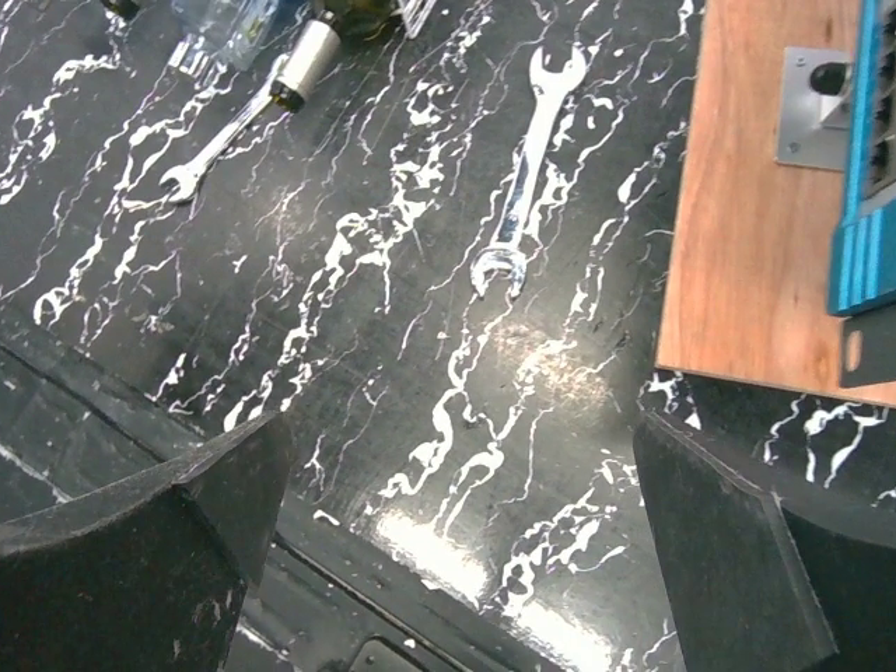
**Question:** How far in front of the tool tip does the wrench @ (500, 258) sit along the gripper's axis, ignoring sideways offset?
(A) 0.151 meters
(B) 0.280 meters
**Answer:** B

**Question:** how far is the bottle @ (335, 28) in front of gripper along the direction its pointing
(A) 0.787 meters
(B) 1.468 meters
(C) 0.422 meters
**Answer:** C

**Question:** How far do I shift left or right to line up with the bottle @ (335, 28)?
(A) 0.100 meters left
(B) 0.100 meters right
**Answer:** A

**Question:** L/R offset to the wrench @ (500, 258) from the tips?
(A) 0.030 meters left
(B) 0.030 meters right
**Answer:** B

